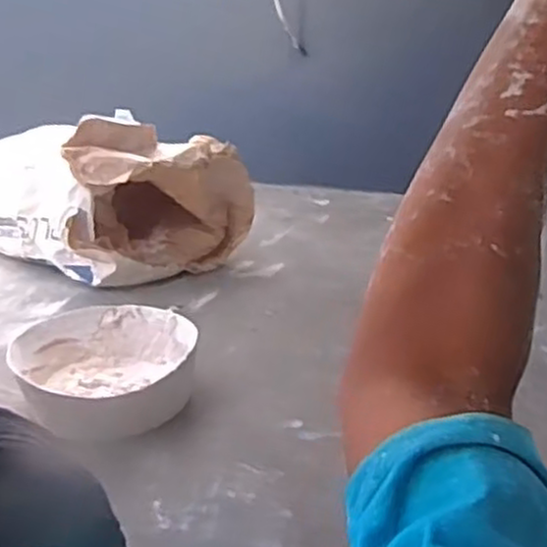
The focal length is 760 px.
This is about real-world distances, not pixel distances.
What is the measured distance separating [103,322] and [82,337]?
2.8 centimetres

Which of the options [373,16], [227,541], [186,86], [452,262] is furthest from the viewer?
[186,86]

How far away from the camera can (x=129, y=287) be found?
1061mm

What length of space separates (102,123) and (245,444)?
0.465 metres

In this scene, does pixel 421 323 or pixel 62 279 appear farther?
pixel 62 279

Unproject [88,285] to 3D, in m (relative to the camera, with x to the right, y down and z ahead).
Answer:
(-0.259, 0.017, 1.055)

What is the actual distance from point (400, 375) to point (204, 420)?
391 mm

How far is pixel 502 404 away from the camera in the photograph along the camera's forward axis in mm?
394

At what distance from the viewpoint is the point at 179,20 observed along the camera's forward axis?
1649 mm

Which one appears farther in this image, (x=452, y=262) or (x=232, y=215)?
(x=232, y=215)

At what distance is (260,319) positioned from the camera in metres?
0.986

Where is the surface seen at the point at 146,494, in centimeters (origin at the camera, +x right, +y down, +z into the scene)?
(-10.7, 18.7, 64.0)

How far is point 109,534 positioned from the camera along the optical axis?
0.406 m

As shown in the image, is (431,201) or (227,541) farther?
(227,541)

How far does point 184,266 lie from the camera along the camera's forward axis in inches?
42.64

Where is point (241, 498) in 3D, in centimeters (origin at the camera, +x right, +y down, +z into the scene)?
(-2.8, 19.1, 64.4)

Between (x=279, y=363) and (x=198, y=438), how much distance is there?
0.173 m

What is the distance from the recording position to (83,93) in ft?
6.628

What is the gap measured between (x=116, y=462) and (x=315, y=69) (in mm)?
974

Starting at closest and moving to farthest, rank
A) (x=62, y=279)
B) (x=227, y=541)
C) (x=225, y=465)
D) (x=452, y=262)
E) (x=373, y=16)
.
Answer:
(x=452, y=262)
(x=227, y=541)
(x=225, y=465)
(x=62, y=279)
(x=373, y=16)

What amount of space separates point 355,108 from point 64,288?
68.6cm

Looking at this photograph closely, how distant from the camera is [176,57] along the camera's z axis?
1.693 m

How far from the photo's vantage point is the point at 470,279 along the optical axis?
390 millimetres
